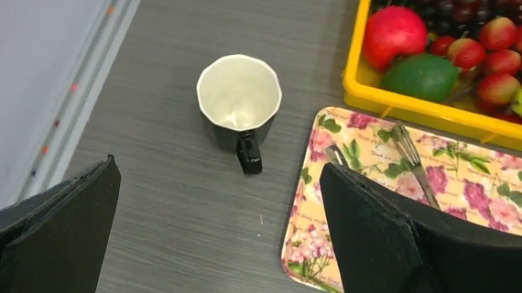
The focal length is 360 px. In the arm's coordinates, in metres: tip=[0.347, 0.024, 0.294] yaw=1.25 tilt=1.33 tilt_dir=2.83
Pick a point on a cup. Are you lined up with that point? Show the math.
Cup: at (238, 88)
Going straight down, the gripper lands at: (224, 253)
Error right in the image ≈ 0.014 m
Error up in the image ≈ 0.169 m
Image right, in the arm's axes = (cos(yaw), sin(yaw)) = (cos(1.25), sin(1.25)) = (0.315, 0.949)
Image up, in the arm's axes = (-sin(yaw), cos(yaw)) = (-0.949, 0.315)
Move = error right · image right + error up · image up = 0.014 · (0.315, 0.949) + 0.169 · (-0.949, 0.315) = (-0.156, 0.067) m
New position = tip + move = (0.347, 0.024) + (-0.156, 0.067) = (0.191, 0.091) m
Length of the move = √((-0.156)² + 0.067²) = 0.170 m
Lined up (within 0.02 m)? 0.170 ≥ 0.02, so no
